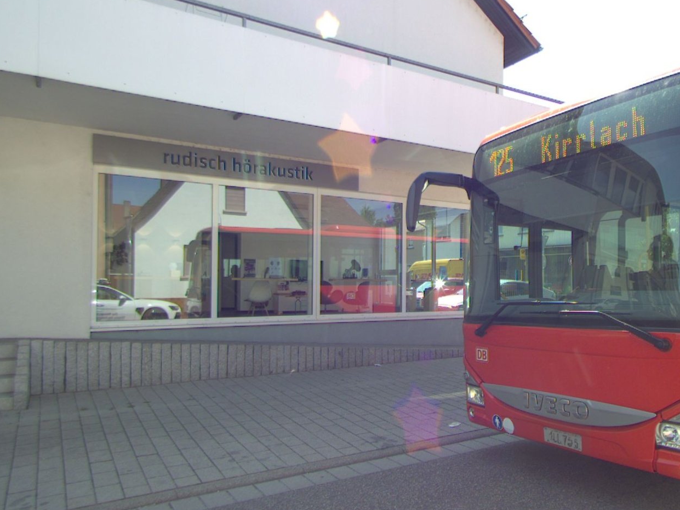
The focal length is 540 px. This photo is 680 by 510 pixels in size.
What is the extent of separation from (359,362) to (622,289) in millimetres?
6039

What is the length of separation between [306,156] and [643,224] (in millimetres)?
6090

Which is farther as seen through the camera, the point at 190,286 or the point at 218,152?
the point at 190,286

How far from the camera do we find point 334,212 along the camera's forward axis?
15.3 metres

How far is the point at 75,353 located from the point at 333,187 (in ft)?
16.3

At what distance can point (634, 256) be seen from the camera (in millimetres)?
5129

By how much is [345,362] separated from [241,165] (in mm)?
3624

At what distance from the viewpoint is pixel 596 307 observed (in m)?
3.71

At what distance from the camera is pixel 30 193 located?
8.13 metres

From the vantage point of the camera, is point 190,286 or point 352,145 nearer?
point 352,145

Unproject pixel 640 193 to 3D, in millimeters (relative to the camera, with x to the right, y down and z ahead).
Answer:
(2098, -420, 3559)

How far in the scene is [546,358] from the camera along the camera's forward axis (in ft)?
12.9

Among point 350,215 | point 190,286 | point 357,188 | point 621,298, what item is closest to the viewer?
point 621,298

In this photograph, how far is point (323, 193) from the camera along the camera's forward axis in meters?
10.3

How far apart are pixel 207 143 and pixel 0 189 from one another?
2857mm

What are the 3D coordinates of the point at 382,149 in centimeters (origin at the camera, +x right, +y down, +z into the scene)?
(73, -170, 909)

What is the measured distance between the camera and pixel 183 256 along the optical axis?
44.3 feet

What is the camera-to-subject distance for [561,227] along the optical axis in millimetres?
5882

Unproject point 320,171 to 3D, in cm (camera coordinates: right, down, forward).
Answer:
(-33, -145, 1002)

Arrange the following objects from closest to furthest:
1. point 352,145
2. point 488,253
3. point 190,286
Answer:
point 488,253 → point 352,145 → point 190,286

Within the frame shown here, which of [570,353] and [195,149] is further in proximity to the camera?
[195,149]

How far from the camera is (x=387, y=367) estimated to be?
8837mm

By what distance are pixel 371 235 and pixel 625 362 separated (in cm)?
1254
